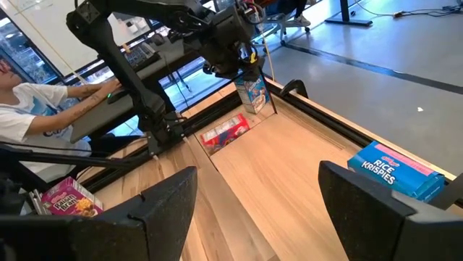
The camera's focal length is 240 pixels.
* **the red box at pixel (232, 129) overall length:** 0.121 m
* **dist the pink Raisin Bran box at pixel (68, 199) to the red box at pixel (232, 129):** 0.442 m
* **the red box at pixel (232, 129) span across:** 0.049 m
